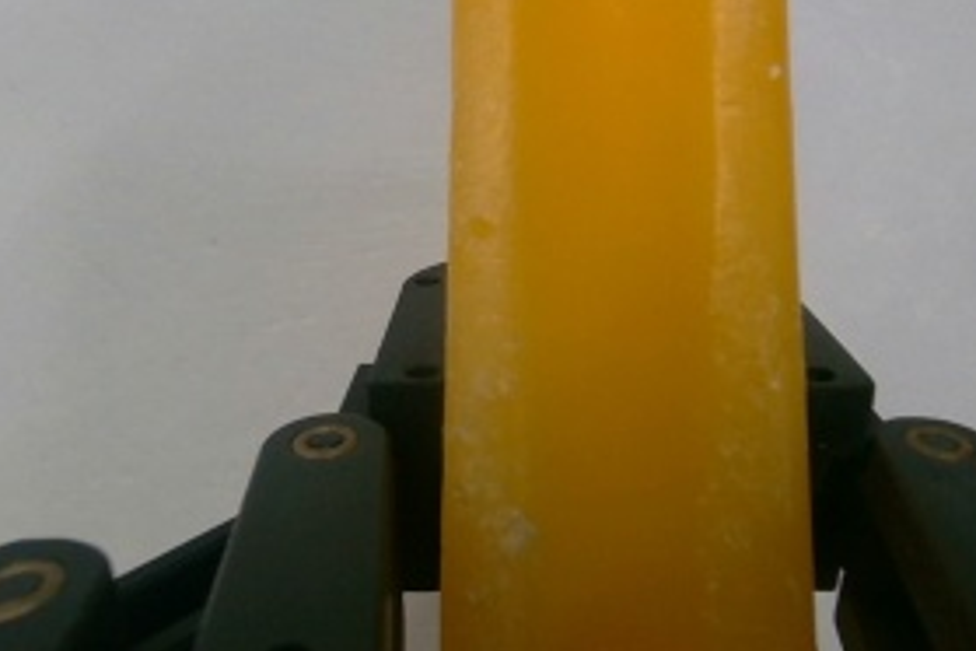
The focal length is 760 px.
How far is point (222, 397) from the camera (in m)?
0.142
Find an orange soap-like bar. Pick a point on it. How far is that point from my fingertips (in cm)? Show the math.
Where the fingertips would meet: pixel (572, 310), depth ≈ 10.8 cm
Orange soap-like bar: pixel (627, 649), depth ≈ 6.9 cm
Forward = object depth − fingertip depth = 6.9 − 10.8 = -3.9 cm
Right of the fingertips ≈ 0.3 cm
Down from the fingertips ≈ 3.2 cm
Straight-line distance = √(forward² + right² + down²) = √((-3.9)² + 0.3² + 3.2²) = 5.1 cm
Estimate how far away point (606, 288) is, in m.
0.072
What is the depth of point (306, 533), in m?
0.066
